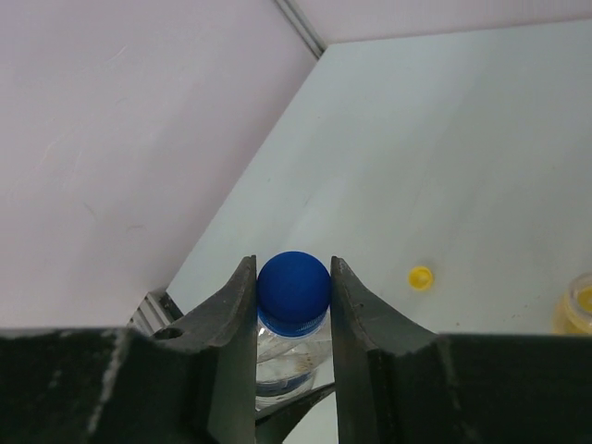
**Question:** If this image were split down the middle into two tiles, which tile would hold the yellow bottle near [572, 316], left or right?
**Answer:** Right

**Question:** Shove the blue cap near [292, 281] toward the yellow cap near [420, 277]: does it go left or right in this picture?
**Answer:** Right

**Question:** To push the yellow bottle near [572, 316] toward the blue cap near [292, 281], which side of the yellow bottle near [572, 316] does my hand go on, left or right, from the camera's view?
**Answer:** Right

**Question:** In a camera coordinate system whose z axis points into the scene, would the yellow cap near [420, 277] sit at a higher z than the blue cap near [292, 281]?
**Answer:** Yes

